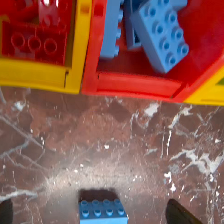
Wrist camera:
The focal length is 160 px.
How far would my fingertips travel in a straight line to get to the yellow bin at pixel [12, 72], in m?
0.130
